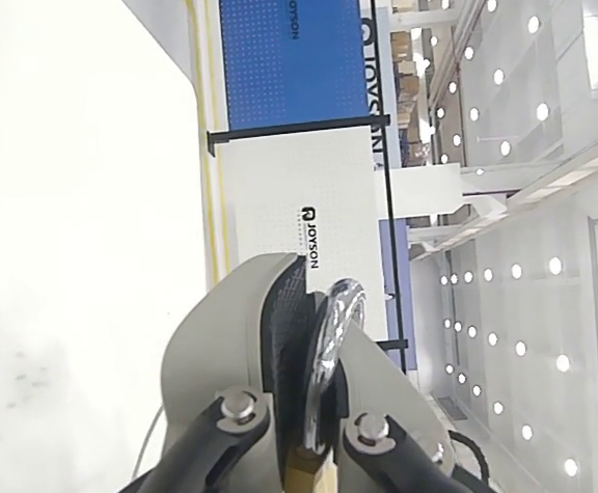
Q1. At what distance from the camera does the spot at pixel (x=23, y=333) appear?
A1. 31 cm

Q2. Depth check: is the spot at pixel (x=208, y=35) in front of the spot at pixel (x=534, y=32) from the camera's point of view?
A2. yes

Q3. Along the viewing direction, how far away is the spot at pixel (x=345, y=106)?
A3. 306 cm

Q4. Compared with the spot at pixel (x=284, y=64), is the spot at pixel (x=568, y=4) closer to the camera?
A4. no

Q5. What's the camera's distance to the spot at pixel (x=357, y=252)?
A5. 294 cm

